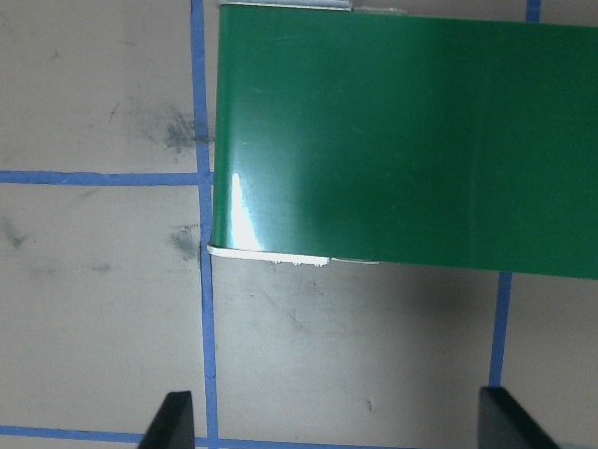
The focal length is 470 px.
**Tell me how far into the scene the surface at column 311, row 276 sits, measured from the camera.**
Maybe 384 millimetres.

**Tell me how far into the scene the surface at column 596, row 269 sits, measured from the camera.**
Maybe 294 millimetres.

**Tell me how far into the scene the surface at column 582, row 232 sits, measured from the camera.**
Maybe 291 millimetres.

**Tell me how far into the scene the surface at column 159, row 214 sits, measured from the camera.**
Maybe 383 millimetres.

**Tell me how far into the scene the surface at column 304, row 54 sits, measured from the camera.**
Maybe 284 millimetres.

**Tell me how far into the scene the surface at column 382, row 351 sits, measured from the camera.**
Maybe 393 millimetres.

